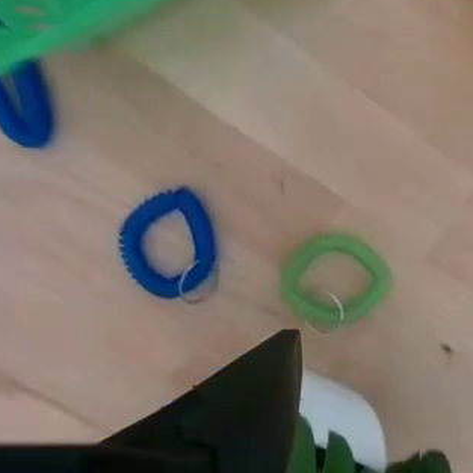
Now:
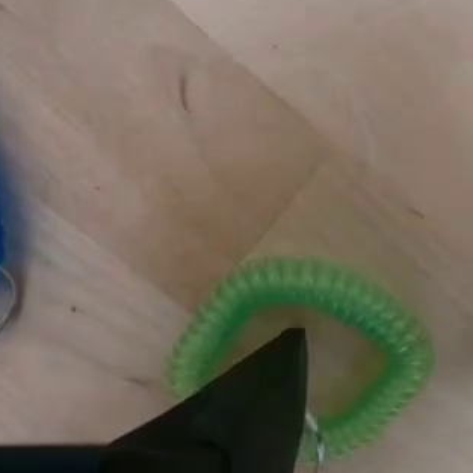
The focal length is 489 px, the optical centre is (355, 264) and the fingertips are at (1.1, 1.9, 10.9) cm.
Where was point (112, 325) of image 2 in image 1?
[255, 285]
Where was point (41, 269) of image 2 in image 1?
[227, 263]
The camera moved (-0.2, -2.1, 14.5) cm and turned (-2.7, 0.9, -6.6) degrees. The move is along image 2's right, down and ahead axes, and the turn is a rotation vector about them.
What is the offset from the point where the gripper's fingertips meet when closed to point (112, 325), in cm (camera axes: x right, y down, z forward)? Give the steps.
In image 1: (255, 285)
Lens distortion: small
Corrected for the turn = (255, 285) rotated by (2.7, -0.9, 6.6) degrees = (247, 250)
Disparity in x = 247 − 112 = 135 px
Pixels from centre = 247 − 355 = -108 px
Depth = (focal length × move right − pixels from centre × move ahead) ÷ disparity = (489 × (-0.2) − (-108) × 14.5) ÷ 135 = (-97.8 − (-1566)) ÷ 135 = 1468.2 ÷ 135 = 10.9 cm
Right of the camera = (x − centre x) × depth ÷ focal length = (112 − 355) × 10.9 ÷ 489 = -5.4 cm
Down from the camera = (y − centre y) × depth ÷ focal length = (325 − 264) × 10.9 ÷ 489 = 1.4 cm
From the fingertips = (right, down, depth) − fingertips = (-5.4, 1.4, 10.9) − (1.1, 1.9, 10.9) = (-6.5, -0.5, 0.0) cm
Would the fingertips close on that exact spot? no
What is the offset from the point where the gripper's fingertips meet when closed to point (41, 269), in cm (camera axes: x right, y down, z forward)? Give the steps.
In image 1: (227, 263)
Lens distortion: small
Corrected for the turn = (227, 263) rotated by (2.7, -0.9, 6.6) degrees = (221, 225)
Disparity in x = 221 − 41 = 180 px
Pixels from centre = 221 − 355 = -134 px
Depth = (focal length × move right − pixels from centre × move ahead) ÷ disparity = (489 × (-0.2) − (-134) × 14.5) ÷ 180 = (-97.8 − (-1943)) ÷ 180 = 1845.2 ÷ 180 = 10.3 cm
Right of the camera = (x − centre x) × depth ÷ focal length = (41 − 355) × 10.3 ÷ 489 = -6.6 cm
Down from the camera = (y − centre y) × depth ÷ focal length = (269 − 264) × 10.3 ÷ 489 = 0.1 cm
From the fingertips = (right, down, depth) − fingertips = (-6.6, 0.1, 10.3) − (1.1, 1.9, 10.9) = (-7.7, -1.8, -0.6) cm
Would the fingertips close on that exact spot? no
